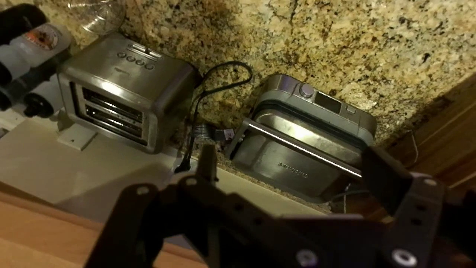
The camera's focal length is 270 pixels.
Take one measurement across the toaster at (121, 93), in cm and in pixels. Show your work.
Real span: about 24.6 cm
Opposite edges: (105, 134), (142, 45)
Span in the image = sqrt((142 - 105)^2 + (134 - 45)^2) = 96 px
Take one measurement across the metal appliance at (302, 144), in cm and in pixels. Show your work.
Real span: about 26.9 cm
Opposite edges: (281, 189), (326, 94)
Span in the image = sqrt((326 - 281)^2 + (189 - 94)^2) = 105 px
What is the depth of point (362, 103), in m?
0.664
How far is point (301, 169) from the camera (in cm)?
65.4
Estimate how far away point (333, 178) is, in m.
0.638
